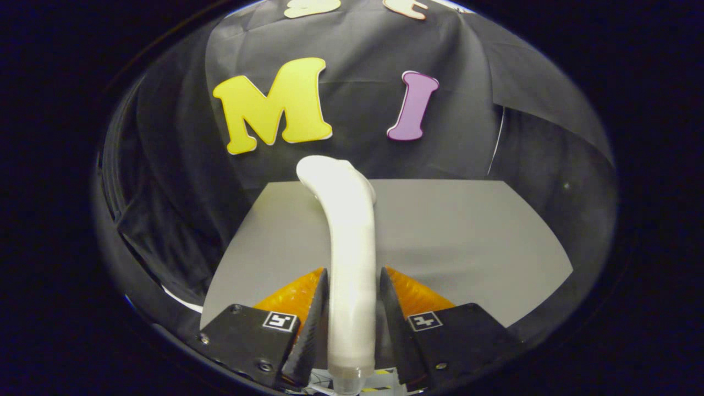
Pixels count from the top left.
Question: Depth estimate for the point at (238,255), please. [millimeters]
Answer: 160 mm, roughly.

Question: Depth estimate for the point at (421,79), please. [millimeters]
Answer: 432 mm, roughly.

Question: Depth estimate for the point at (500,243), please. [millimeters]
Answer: 168 mm, roughly.

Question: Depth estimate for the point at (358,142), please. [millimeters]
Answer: 584 mm, roughly.

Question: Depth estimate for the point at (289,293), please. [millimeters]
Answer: 93 mm, roughly.

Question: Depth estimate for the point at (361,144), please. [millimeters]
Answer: 592 mm, roughly.

